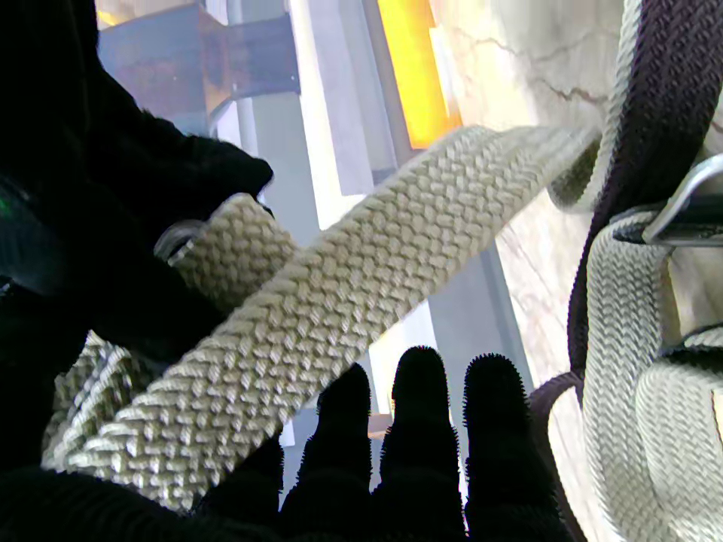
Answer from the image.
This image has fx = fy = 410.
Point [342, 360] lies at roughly 4 inches from the camera.
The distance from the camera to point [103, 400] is 4 inches.
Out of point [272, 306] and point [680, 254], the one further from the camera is point [680, 254].
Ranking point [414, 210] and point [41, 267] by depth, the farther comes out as point [414, 210].
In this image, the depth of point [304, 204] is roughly 18 inches.
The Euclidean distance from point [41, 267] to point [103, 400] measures 2 inches.
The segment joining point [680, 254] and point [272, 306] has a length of 8 inches.
